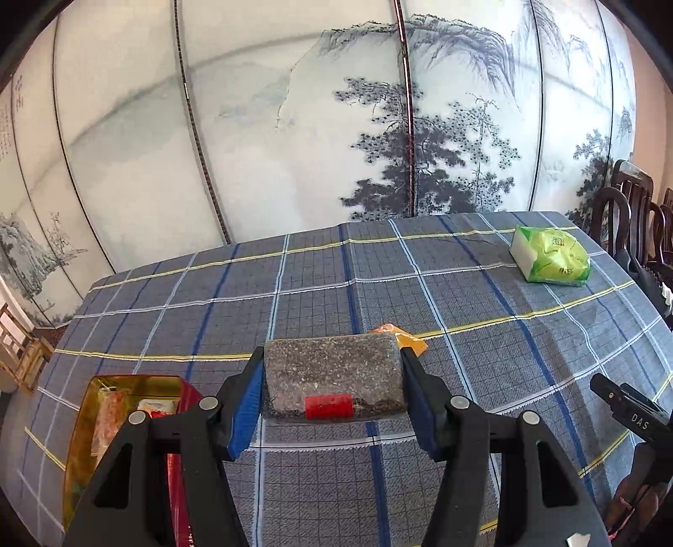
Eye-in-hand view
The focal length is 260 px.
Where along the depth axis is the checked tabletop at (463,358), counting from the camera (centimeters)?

Approx. 25.2 centimetres.

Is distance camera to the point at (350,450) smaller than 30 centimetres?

Yes.

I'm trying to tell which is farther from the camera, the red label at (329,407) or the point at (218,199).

The point at (218,199).

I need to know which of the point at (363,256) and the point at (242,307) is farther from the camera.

The point at (363,256).

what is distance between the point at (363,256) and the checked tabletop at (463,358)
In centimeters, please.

Approx. 22.8 centimetres.

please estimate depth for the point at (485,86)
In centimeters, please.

Approx. 43.1 centimetres.

